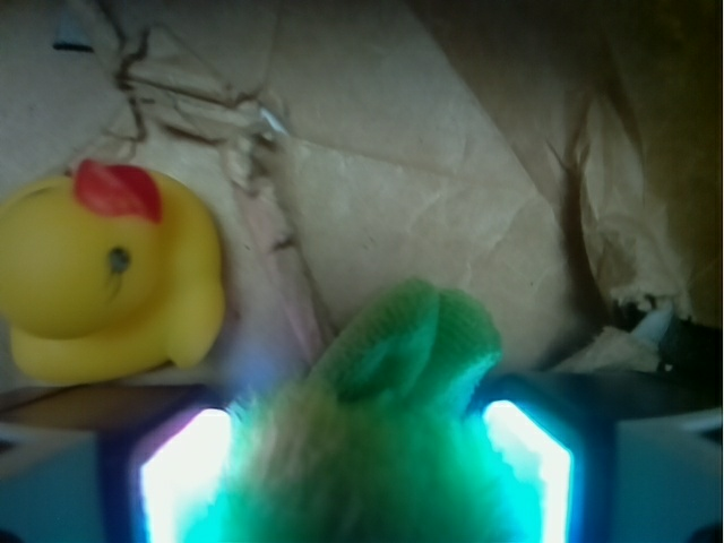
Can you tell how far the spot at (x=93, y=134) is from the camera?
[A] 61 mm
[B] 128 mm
A
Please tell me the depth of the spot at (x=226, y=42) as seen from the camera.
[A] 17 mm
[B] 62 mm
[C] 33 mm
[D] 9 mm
B
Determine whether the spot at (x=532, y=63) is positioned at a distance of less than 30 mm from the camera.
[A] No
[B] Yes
A
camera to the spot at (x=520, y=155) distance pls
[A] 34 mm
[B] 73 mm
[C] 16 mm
B
